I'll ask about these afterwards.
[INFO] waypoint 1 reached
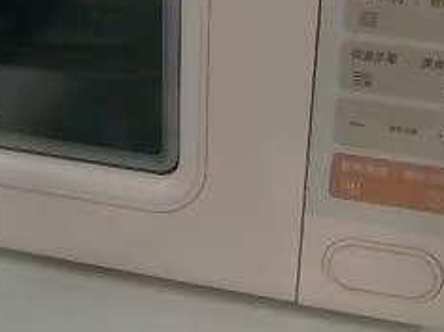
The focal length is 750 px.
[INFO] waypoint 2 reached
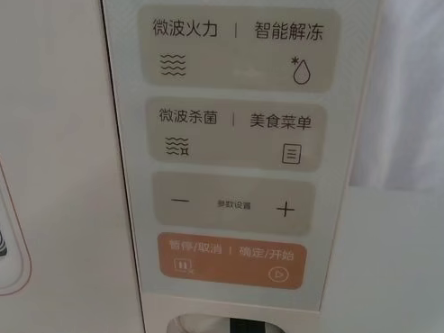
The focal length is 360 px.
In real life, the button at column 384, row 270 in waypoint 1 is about 5.8 cm long.
